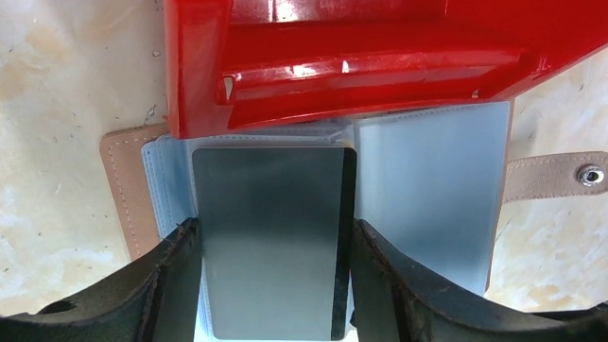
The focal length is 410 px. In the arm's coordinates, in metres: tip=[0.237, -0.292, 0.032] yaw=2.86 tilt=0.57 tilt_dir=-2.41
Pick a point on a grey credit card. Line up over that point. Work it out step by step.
Grey credit card: at (274, 192)
Where the gripper would land: (277, 230)
Offset right in the picture ≈ -0.003 m
Offset up in the picture ≈ 0.018 m
Picture right, in the arm's axes = (cos(yaw), sin(yaw)) = (cos(2.86), sin(2.86)) = (-0.961, 0.278)
Picture up, in the arm's axes = (-sin(yaw), cos(yaw)) = (-0.278, -0.961)
Move = offset right * picture right + offset up * picture up = -0.003 * (-0.961, 0.278) + 0.018 * (-0.278, -0.961) = (-0.002, -0.018) m
Goal = tip + move = (0.237, -0.292) + (-0.002, -0.018) = (0.235, -0.310) m
Length of the move = sqrt((-0.002)^2 + (-0.018)^2) = 0.018 m
Already lined up (within 0.02 m)? 0.018 < 0.02, so yes
